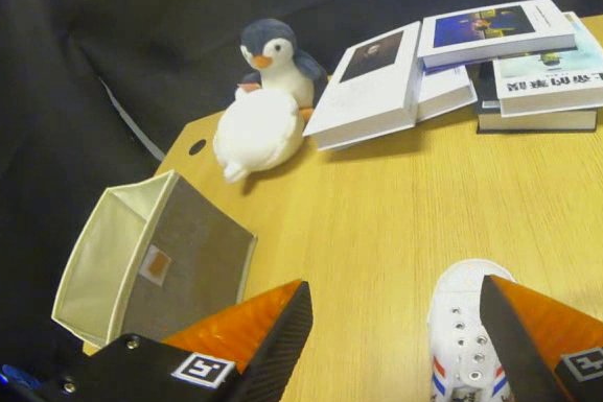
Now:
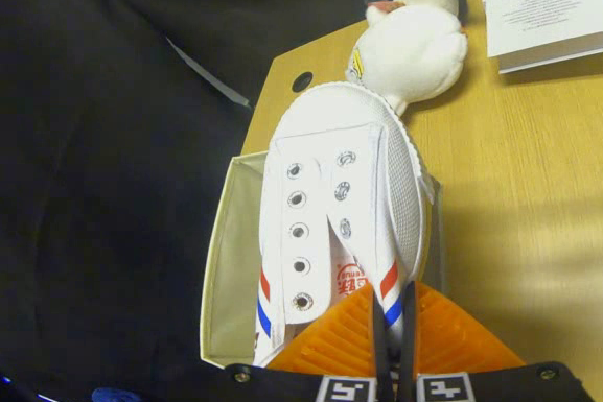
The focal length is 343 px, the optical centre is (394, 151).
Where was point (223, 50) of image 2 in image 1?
[148, 108]
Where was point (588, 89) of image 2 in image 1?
[392, 165]
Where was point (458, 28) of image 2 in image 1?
[294, 110]
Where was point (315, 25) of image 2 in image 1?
[223, 96]
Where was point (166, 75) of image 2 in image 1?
[100, 122]
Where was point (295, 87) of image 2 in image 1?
[191, 150]
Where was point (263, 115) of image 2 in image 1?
[163, 170]
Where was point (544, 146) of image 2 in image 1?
[336, 214]
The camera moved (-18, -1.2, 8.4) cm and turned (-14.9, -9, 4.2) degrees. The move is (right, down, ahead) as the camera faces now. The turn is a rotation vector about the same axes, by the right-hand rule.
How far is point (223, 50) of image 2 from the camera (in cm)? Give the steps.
In image 1: (148, 108)
Lens distortion: too large to triangulate
Depth ~ 93.7 cm
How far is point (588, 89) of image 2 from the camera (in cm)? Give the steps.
In image 1: (392, 165)
Lens distortion: too large to triangulate
Depth ~ 38.0 cm
